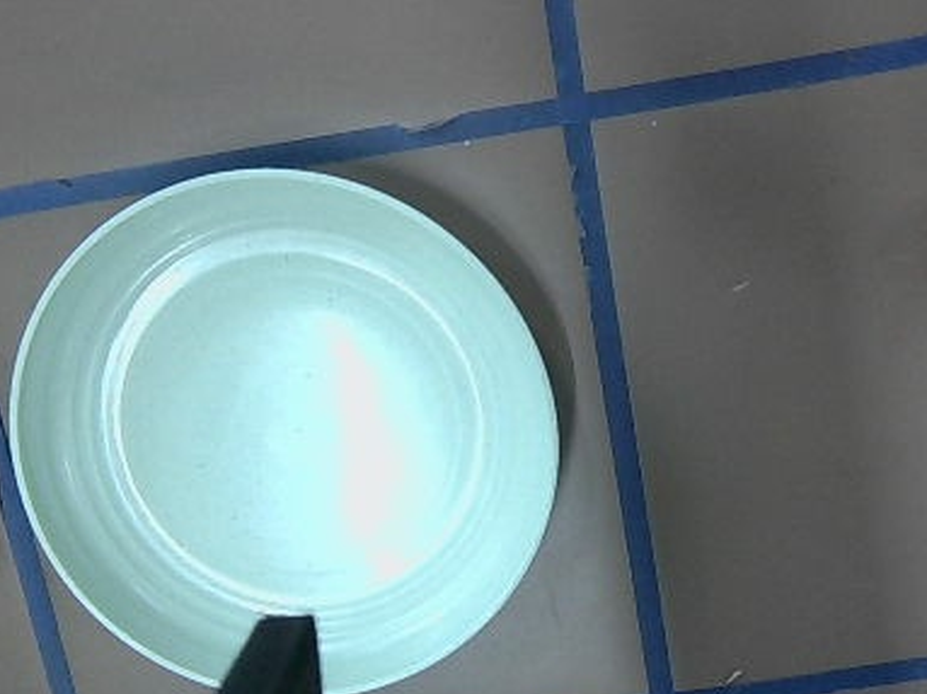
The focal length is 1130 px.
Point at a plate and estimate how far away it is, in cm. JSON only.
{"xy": [281, 400], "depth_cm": 42.6}
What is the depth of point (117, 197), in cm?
41.6
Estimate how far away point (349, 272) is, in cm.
41.3
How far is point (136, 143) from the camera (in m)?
0.412
